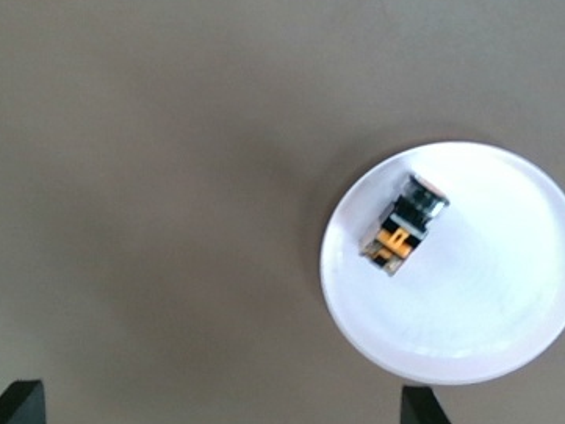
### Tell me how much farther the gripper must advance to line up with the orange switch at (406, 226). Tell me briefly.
About 0.246 metres.

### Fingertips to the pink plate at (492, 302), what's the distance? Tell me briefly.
My estimate: 0.338 metres.

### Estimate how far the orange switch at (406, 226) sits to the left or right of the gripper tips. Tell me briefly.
Approximately 0.106 metres right.

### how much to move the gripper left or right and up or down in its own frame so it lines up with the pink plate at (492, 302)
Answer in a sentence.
It's 0.180 metres right and 0.065 metres down in the gripper's frame.

